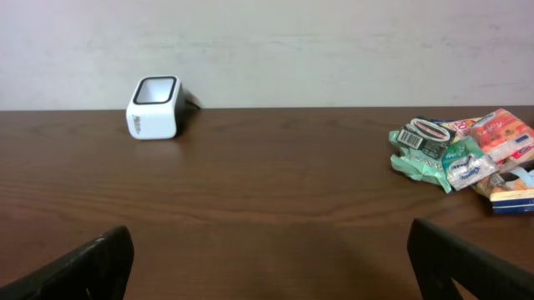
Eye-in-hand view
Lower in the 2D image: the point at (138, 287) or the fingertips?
the point at (138, 287)
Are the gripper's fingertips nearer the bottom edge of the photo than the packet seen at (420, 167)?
yes
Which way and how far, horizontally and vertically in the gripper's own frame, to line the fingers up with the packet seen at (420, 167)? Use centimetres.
right: 21.1 centimetres / down: 10.4 centimetres
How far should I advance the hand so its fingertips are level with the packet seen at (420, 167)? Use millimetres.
about 254 millimetres
